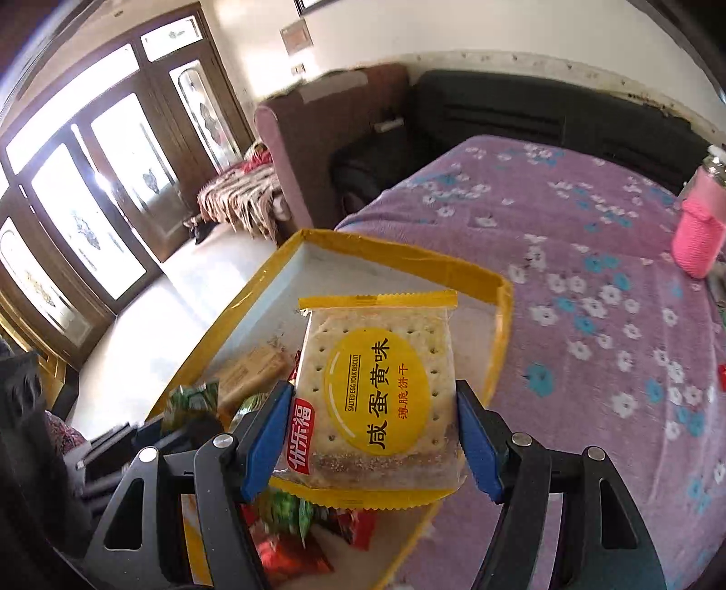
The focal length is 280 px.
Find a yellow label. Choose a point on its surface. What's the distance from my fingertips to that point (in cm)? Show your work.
Where the fingertips would meet: pixel (372, 388), depth ≈ 12.9 cm
Yellow label: pixel (376, 384), depth ≈ 10.5 cm
Forward = object depth - fingertip depth = 10.5 - 12.9 = -2.4 cm
Right of the fingertips ≈ 0.1 cm
Down from the fingertips ≈ -0.9 cm
Distance = sqrt(forward^2 + right^2 + down^2) = sqrt((-2.4)^2 + 0.1^2 + (-0.9)^2) = 2.6 cm
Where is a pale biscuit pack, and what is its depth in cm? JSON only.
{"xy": [371, 437], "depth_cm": 9.4}
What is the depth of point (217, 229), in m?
2.328
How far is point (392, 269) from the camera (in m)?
0.268
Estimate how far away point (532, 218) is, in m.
0.303
